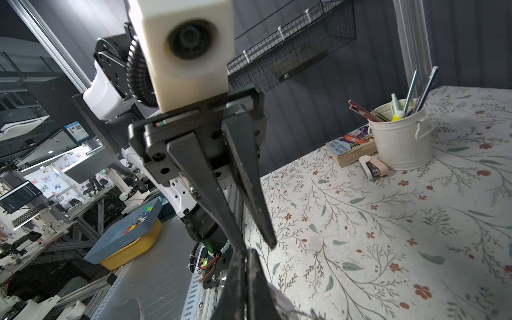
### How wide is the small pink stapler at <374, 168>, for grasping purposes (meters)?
That'd be about 0.043 m.

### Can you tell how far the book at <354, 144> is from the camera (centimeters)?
About 50.0 cm.

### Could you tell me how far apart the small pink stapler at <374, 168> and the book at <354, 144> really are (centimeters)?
10.8 cm

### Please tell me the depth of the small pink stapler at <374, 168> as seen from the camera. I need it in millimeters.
Maybe 408 mm.

